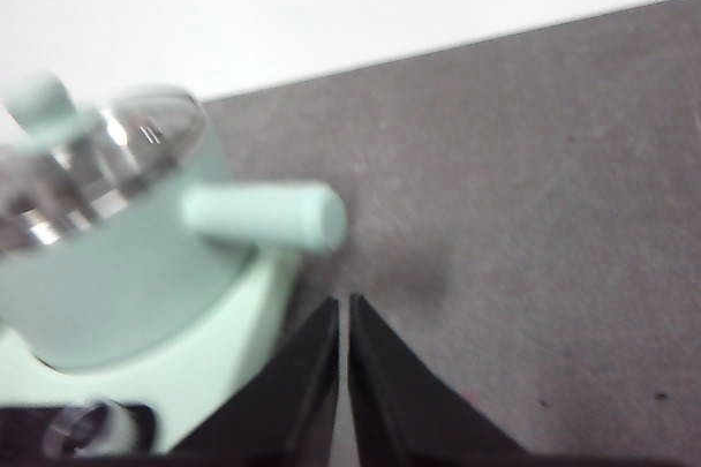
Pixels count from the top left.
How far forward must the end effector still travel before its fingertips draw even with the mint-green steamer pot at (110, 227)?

12.2 centimeters

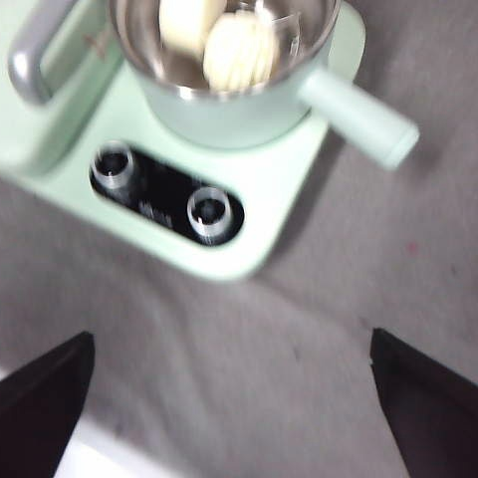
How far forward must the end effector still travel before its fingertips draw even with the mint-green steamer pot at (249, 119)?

21.4 centimeters

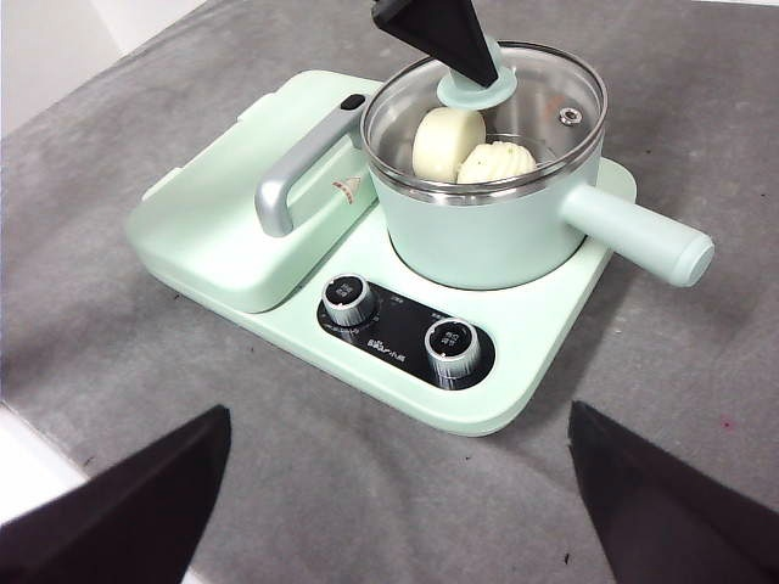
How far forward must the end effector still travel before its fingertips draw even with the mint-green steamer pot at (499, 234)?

22.1 centimeters

